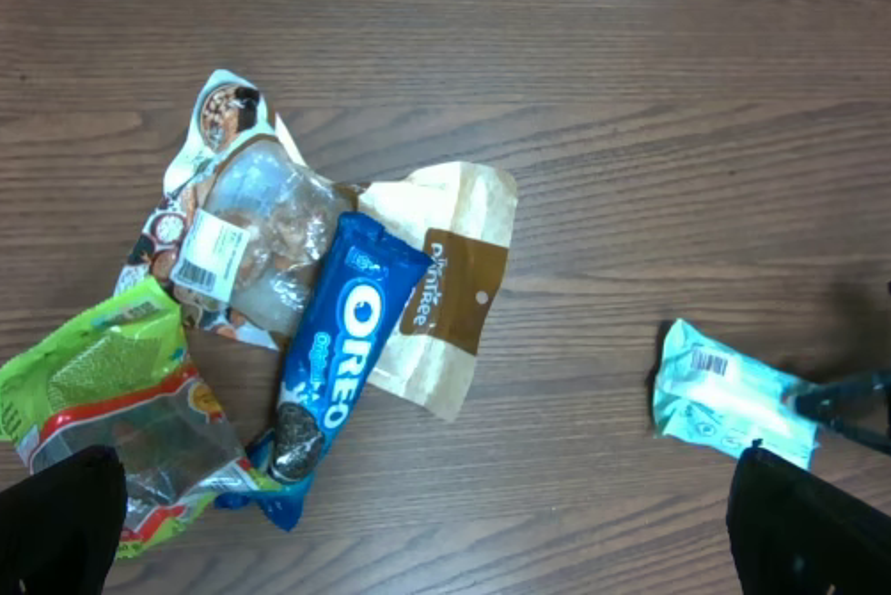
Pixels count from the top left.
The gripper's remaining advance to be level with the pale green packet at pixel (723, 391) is 24.2 centimeters.
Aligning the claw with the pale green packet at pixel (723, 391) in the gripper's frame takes 20.4 centimeters right and 16.6 centimeters down.
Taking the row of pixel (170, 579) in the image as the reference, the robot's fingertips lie above it.
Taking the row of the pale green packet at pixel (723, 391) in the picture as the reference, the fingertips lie below it.
